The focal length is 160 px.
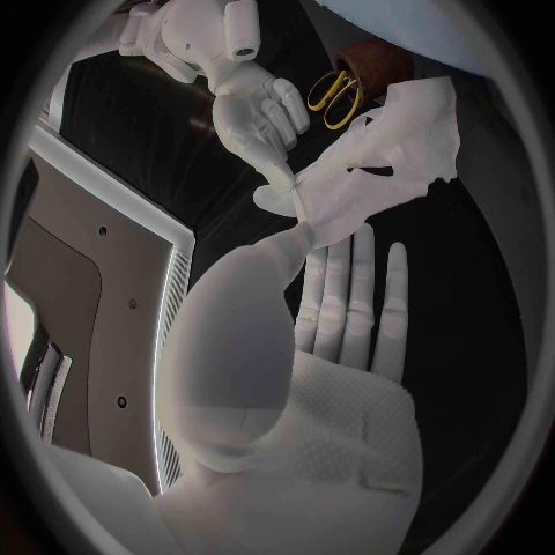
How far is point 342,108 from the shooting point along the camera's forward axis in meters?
0.19

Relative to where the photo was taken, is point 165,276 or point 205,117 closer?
point 205,117

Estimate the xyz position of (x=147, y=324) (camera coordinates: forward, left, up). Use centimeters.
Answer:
(90.1, 97.6, -27.2)

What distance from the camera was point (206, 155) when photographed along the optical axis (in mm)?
946

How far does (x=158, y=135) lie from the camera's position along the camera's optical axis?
739 mm

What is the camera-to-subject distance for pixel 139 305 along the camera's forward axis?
87.4cm

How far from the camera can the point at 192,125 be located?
30.31 inches

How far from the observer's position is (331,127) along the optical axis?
20.5 centimetres

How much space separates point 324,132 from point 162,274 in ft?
4.41

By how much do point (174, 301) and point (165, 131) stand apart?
102.4 cm

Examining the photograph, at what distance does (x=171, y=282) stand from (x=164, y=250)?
0.23 metres

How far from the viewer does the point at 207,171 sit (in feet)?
3.41

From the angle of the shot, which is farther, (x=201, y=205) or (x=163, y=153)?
(x=201, y=205)

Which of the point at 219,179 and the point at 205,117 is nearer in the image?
the point at 205,117

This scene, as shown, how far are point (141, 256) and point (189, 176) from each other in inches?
24.55

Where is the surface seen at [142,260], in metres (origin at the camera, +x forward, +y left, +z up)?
(0.943, 1.059, 0.108)

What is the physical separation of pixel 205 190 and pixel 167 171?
0.35m

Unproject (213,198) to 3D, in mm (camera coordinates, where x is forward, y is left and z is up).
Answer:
(1218, 573, 548)

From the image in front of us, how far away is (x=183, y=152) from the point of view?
2.893 ft

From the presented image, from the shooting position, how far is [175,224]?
1.22 meters

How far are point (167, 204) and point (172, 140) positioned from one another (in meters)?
0.50
